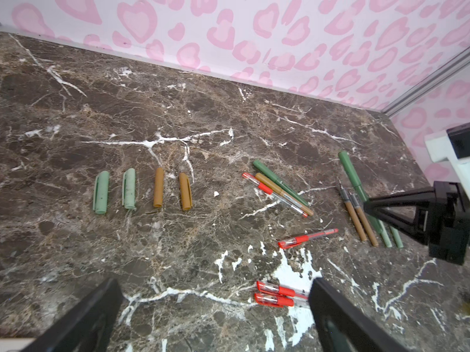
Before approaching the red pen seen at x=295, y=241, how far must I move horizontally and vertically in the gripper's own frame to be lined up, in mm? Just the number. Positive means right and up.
[146, -170]
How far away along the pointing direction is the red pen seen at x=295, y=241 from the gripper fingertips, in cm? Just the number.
20.3
